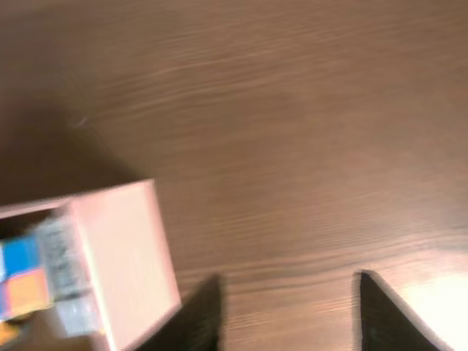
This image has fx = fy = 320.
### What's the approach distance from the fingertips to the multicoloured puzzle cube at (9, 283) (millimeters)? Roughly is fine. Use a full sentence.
Counting only the direction the gripper points, the multicoloured puzzle cube at (9, 283) is ahead of the jaw tips by 95 millimeters.

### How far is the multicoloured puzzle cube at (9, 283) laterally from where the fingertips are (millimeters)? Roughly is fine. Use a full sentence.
Seen from the wrist camera, the multicoloured puzzle cube at (9, 283) is offset from the fingertips by 191 millimeters to the left.

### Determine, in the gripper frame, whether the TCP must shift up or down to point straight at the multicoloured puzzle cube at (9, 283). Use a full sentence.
To aim directly at the multicoloured puzzle cube at (9, 283), the end effector must shift, in its own frame, down.

